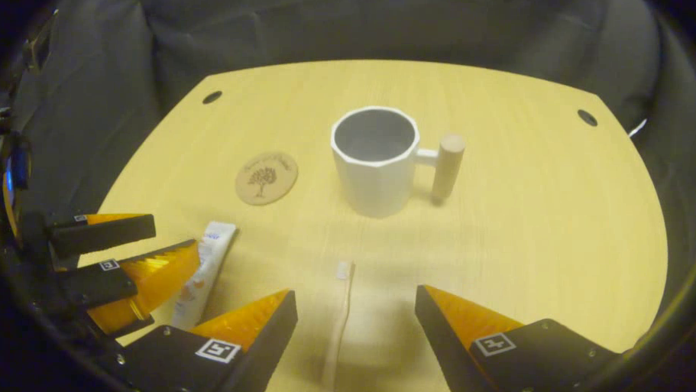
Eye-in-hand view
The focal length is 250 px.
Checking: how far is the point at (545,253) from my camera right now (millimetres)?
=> 207 mm.
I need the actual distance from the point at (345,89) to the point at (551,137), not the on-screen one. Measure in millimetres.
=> About 404 mm apart.
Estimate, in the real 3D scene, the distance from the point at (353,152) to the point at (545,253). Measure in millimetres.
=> About 263 mm apart.
